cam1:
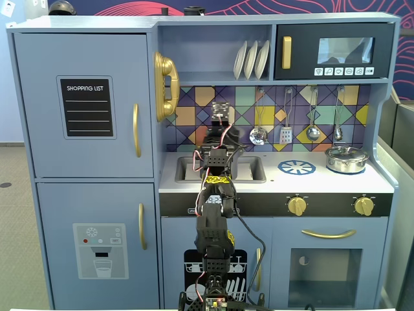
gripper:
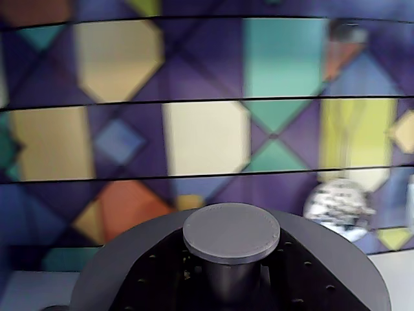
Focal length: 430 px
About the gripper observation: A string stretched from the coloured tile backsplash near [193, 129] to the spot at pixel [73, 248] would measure 13.8 centimeters.
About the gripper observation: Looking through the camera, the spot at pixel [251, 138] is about 31.4 centimeters away.
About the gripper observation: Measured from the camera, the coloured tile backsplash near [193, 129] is 30.7 centimeters away.
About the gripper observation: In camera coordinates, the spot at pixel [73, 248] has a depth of 33.3 centimeters.
